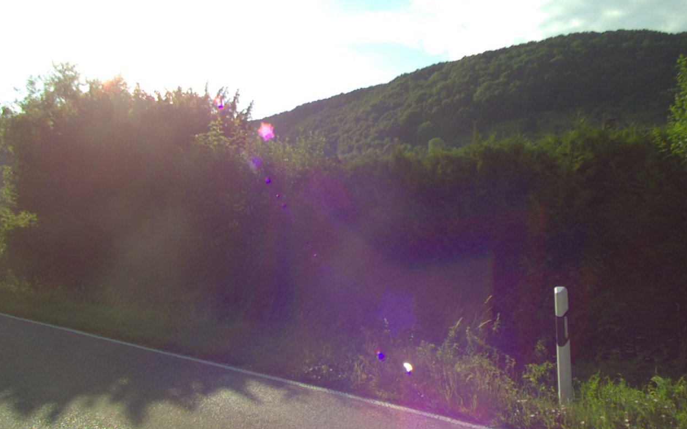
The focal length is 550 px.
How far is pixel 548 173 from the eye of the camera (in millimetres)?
9262

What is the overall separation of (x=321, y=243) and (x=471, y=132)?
379 cm

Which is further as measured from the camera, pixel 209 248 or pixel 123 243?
pixel 123 243

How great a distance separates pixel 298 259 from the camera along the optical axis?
40.4 ft

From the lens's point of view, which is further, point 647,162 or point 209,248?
point 209,248

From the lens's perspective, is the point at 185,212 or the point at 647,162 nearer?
the point at 647,162

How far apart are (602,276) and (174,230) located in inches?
351

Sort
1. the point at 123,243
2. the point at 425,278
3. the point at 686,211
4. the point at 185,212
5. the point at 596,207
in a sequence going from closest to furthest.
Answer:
the point at 686,211
the point at 596,207
the point at 425,278
the point at 185,212
the point at 123,243

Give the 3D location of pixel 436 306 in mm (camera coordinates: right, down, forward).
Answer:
(1701, 1669, 10325)

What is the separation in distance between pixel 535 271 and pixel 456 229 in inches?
55.1

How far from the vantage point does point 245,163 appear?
1229 centimetres

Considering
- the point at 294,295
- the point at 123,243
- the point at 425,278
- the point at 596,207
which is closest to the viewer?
the point at 596,207

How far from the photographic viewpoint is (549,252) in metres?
8.70

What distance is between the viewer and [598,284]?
808 centimetres

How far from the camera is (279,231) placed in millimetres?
11582

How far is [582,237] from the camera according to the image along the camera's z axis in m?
8.35

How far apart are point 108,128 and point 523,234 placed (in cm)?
1210

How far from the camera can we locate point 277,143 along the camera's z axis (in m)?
12.3

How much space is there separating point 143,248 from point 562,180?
11.3 m

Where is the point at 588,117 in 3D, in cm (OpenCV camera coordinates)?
(373, -144, 878)

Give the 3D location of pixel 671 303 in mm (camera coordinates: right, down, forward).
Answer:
(4507, 1208, 7955)

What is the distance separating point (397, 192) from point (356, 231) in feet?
4.00

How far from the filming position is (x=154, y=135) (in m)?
15.8
